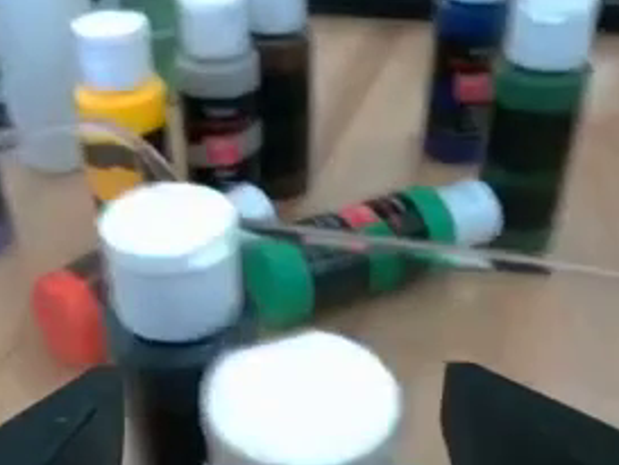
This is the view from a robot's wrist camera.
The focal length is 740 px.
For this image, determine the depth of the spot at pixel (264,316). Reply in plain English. Somewhere near 267 mm.
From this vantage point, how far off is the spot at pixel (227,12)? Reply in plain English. Depth: 283 mm.
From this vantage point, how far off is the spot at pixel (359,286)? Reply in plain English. That's 271 mm.
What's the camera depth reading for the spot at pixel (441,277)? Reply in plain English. The camera is 301 mm from the spot at pixel (441,277).
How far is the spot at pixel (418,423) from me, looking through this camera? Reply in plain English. About 238 mm from the camera.
